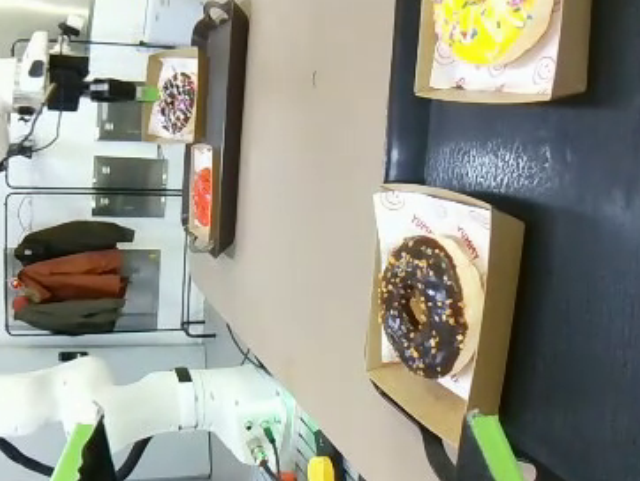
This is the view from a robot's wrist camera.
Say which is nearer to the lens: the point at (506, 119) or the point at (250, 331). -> point at (506, 119)
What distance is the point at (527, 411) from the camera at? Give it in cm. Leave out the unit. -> 35.6
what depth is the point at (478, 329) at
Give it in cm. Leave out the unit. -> 35.9
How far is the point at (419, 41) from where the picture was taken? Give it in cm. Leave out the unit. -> 44.3
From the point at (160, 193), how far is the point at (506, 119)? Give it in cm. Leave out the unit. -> 427.3
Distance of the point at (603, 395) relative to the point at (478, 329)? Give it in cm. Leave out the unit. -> 8.4
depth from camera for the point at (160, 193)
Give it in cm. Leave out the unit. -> 445.6
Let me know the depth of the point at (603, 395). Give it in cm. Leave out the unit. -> 30.3
